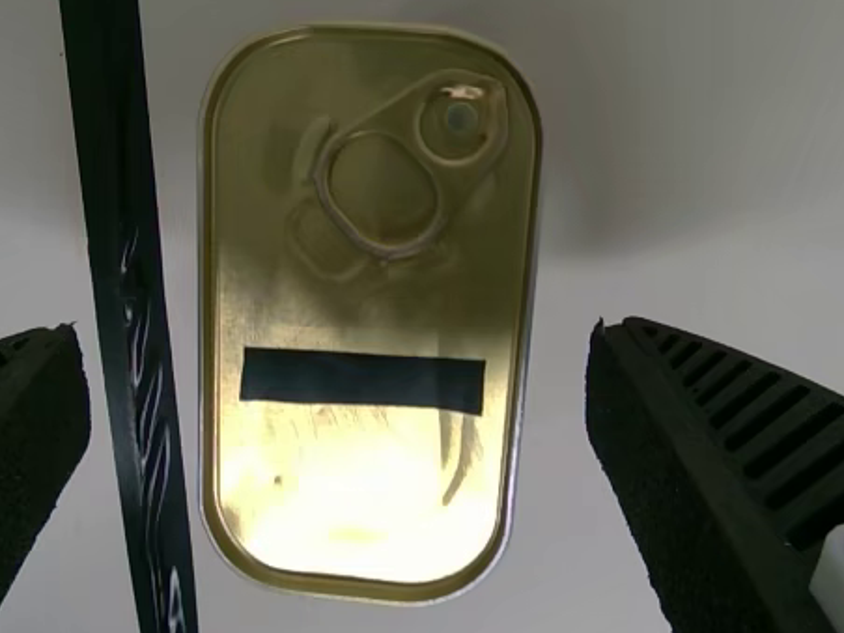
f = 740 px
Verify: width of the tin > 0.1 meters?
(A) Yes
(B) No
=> (B)
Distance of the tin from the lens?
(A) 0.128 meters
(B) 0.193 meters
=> (A)
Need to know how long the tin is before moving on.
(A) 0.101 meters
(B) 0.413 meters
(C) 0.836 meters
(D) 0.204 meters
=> (A)
